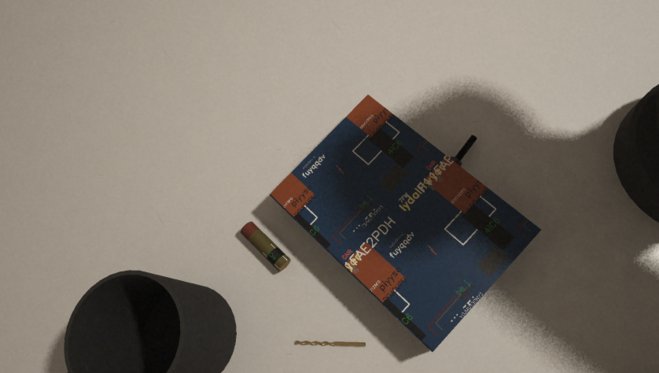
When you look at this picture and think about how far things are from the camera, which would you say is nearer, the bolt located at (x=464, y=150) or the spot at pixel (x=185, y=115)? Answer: That's the bolt located at (x=464, y=150).
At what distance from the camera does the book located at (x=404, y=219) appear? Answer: It's about 36.8 cm away.
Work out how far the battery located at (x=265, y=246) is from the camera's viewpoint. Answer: About 40.2 cm from the camera.
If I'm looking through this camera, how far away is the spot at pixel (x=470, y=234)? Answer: Close to 35.7 cm.
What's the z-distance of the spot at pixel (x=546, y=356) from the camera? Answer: 35.6 cm, roughly.
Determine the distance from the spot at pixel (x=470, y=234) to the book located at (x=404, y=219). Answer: 5.1 cm
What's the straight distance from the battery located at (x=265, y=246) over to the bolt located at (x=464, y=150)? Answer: My estimate is 18.9 cm.
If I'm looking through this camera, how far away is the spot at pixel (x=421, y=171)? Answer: The spot at pixel (x=421, y=171) sits about 37.8 cm away.
